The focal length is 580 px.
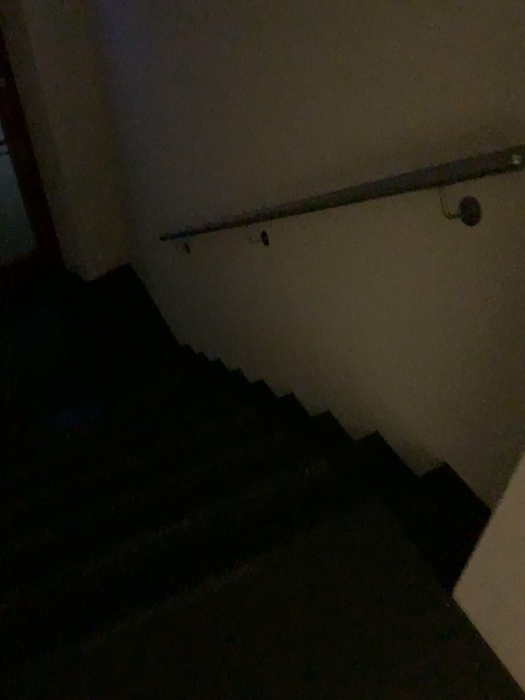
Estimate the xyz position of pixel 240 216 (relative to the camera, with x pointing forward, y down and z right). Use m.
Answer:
(2.30, -0.50, -0.08)

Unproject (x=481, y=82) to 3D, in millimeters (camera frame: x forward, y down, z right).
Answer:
(1074, -481, 406)

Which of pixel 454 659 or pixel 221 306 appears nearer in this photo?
pixel 454 659

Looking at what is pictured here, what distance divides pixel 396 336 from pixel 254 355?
1.20 metres

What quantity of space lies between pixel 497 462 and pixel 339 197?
0.77 metres

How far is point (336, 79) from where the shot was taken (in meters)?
1.48

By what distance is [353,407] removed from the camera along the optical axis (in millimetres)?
1969

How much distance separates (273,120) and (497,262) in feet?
3.18

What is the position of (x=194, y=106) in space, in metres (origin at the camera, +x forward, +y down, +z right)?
(2.40, -0.97, -0.28)

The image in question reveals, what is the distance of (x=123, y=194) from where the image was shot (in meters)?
4.38

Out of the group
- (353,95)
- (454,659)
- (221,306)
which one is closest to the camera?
(454,659)

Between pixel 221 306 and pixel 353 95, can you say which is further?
pixel 221 306

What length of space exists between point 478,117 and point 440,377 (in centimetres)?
63

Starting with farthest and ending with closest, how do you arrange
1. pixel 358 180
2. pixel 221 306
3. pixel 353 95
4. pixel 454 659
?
pixel 221 306 → pixel 358 180 → pixel 353 95 → pixel 454 659

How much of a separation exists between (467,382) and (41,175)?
3.70 meters

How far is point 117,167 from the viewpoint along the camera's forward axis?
4.25 m

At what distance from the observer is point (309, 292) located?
2.00m

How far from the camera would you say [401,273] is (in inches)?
58.5

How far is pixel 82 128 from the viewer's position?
3967 millimetres

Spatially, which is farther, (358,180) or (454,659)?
(358,180)

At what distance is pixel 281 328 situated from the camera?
2.32 m

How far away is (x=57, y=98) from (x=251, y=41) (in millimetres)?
2363

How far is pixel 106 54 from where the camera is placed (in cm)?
342
